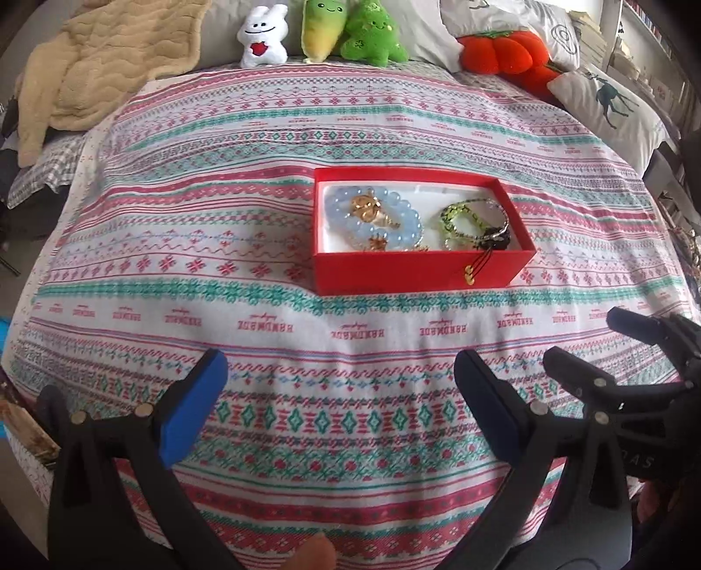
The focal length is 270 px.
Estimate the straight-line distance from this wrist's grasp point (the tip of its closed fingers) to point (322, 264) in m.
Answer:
0.069

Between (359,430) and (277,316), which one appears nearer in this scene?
(359,430)

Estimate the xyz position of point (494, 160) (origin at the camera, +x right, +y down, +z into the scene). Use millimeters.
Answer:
(235, -175, 331)

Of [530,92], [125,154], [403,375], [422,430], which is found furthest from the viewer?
[530,92]

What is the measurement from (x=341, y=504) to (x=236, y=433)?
86 millimetres

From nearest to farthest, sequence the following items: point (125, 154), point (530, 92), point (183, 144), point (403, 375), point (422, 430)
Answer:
point (422, 430) < point (403, 375) < point (183, 144) < point (125, 154) < point (530, 92)

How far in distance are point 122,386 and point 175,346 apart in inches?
2.73

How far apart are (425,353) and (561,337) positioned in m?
0.152

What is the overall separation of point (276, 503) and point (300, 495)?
0.059 feet

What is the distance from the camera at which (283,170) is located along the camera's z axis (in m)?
0.276

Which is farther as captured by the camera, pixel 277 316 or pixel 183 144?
pixel 183 144

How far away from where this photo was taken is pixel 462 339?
20.3 centimetres

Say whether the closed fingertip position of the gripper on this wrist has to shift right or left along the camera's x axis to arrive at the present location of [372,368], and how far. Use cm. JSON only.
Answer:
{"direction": "right", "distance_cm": 2.5}

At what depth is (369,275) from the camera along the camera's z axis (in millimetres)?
196

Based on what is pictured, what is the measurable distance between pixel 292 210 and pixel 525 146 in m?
0.416

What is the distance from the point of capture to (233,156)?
28.8 cm

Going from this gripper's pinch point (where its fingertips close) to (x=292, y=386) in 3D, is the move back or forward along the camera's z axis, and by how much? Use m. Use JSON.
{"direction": "forward", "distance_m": 0.046}

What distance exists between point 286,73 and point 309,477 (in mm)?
549

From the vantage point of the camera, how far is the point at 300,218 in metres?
0.258

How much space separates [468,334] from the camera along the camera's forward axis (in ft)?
0.671

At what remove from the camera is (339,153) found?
0.976ft

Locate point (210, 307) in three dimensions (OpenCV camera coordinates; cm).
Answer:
(-9.9, 2.4, 19.1)

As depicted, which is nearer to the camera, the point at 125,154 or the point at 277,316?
the point at 277,316

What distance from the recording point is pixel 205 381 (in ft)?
0.255

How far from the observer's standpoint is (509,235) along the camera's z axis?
18.8cm

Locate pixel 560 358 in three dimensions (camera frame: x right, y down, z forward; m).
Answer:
(0.125, 0.046, 0.109)

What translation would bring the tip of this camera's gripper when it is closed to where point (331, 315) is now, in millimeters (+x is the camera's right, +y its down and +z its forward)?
(-6, -4, 81)
